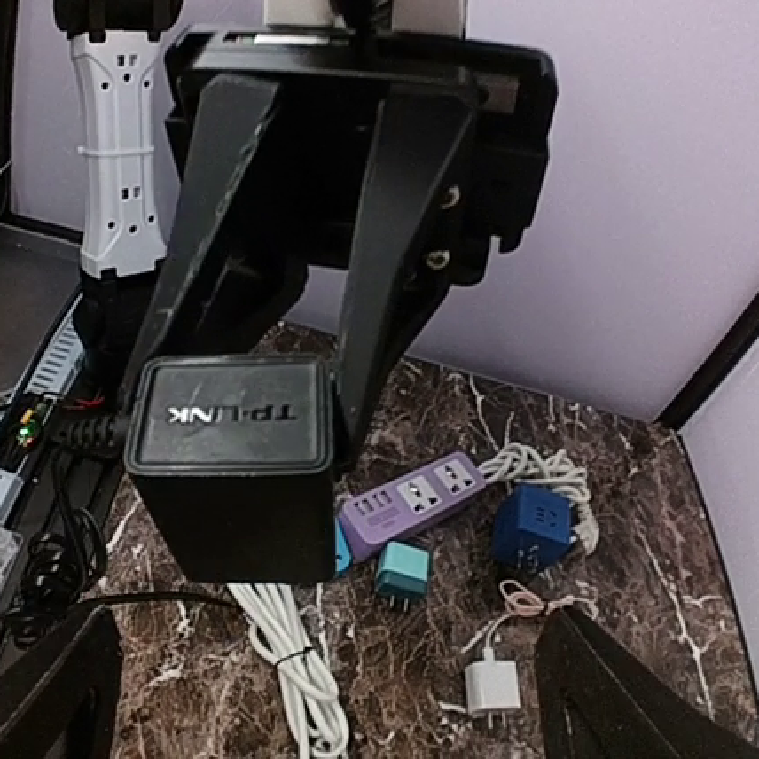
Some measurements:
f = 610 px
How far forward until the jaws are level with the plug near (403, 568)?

Looks like 294mm.

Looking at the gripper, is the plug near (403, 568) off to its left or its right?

From what I can see, right.

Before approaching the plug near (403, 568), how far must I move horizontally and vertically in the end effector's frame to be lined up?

Go 61mm to the right and 302mm down.

